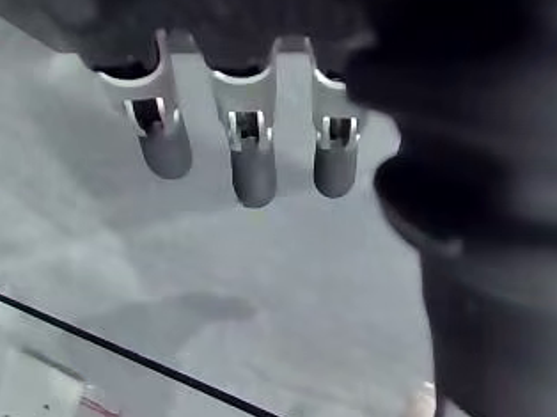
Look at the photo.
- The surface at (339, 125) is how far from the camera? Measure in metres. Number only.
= 0.157
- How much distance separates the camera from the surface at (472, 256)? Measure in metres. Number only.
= 0.062
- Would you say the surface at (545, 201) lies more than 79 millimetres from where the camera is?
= no
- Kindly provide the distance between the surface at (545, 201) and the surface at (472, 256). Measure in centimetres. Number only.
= 1.0
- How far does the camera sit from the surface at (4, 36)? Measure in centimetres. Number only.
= 49.9
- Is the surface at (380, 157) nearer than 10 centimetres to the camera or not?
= no
